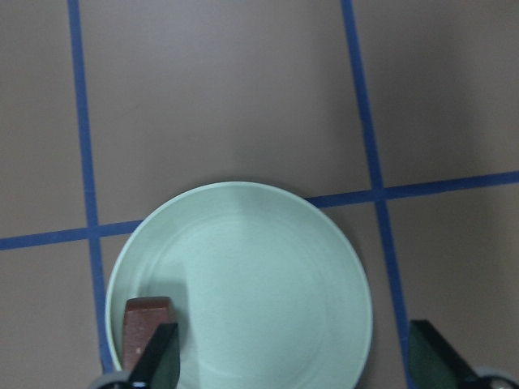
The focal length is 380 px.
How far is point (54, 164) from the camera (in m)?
0.320
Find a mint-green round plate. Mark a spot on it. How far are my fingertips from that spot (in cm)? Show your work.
Where the fingertips would meet: pixel (290, 330), depth ≈ 16.0 cm
Mint-green round plate: pixel (262, 277), depth ≈ 30.4 cm
Ahead = object depth − fingertip depth = 30.4 − 16.0 = 14.4 cm
Right of the fingertips ≈ -1.2 cm
Down from the fingertips ≈ 0.9 cm
Total distance = √(ahead² + right² + down²) = √(14.4² + (-1.2)² + 0.9²) = 14.5 cm
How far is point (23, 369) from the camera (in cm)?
30.7
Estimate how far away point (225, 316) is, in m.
0.302
